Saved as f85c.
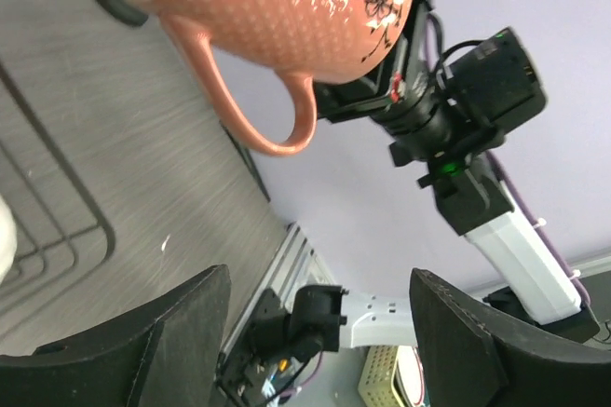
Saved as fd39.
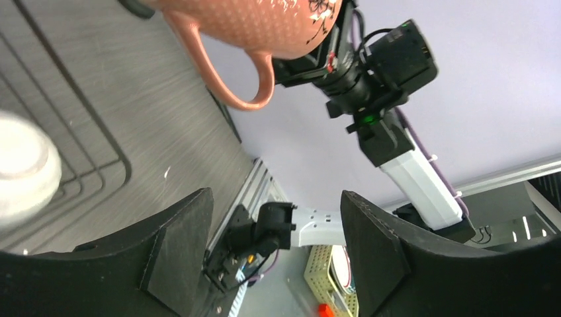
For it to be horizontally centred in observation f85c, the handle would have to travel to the right.
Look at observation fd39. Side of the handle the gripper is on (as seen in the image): right
